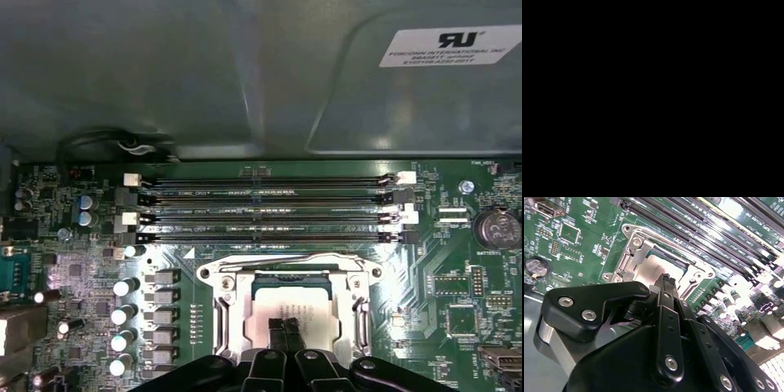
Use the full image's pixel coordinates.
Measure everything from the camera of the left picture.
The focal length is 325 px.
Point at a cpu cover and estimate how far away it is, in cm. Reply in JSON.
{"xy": [230, 322], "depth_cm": 17.1}
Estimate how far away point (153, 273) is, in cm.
18.0
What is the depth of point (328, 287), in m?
0.170
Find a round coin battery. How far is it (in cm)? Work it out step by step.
Location: (496, 229)
Endpoints: (496, 207), (496, 249)
Apparent size = 249 - 207 = 42 px
Real size ~ 2.3 cm
Distance = focal length * real size / apparent size = 325 * 2.3 / 42 = 17.8 cm
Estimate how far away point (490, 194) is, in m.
0.180
